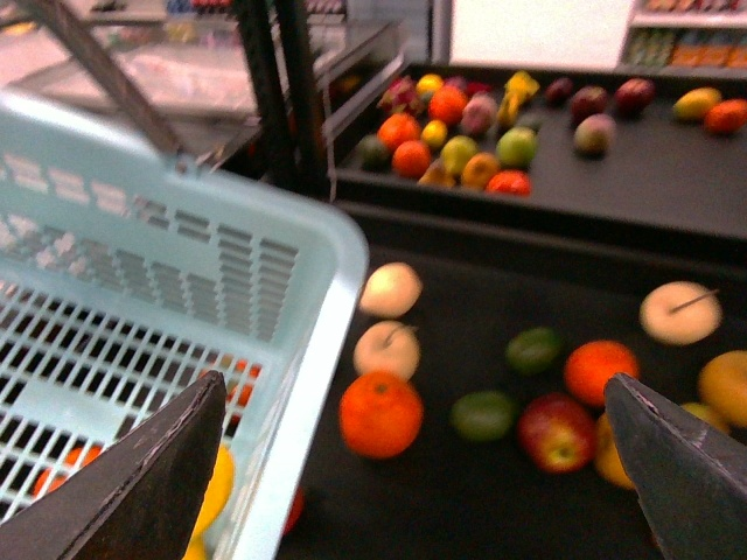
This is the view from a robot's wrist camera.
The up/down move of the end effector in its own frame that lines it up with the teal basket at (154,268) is 0.103 m down.
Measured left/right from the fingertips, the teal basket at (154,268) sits 0.183 m to the left.
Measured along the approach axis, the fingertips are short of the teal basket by 0.248 m.
